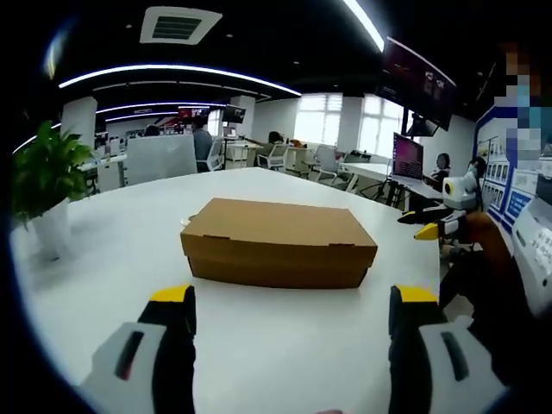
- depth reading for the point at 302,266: 25.9 cm
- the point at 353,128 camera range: 510.2 cm
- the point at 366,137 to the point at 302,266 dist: 576.4 cm
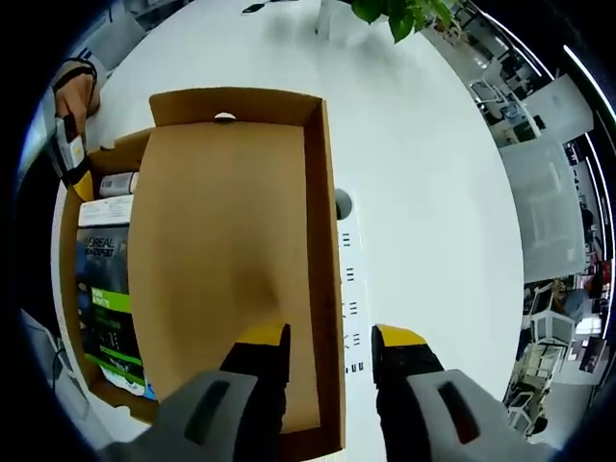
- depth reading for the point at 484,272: 30.9 cm
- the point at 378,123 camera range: 29.3 cm
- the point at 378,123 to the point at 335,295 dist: 29.4 cm
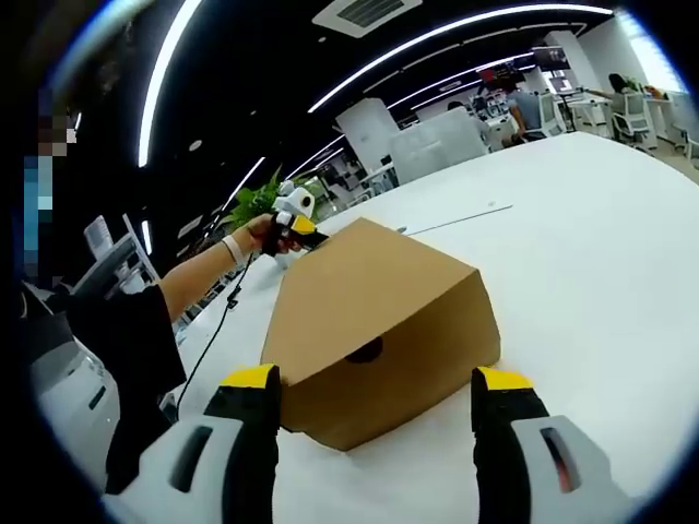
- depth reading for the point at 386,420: 14.3 cm
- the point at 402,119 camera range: 444.5 cm
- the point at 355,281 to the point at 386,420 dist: 11.6 cm
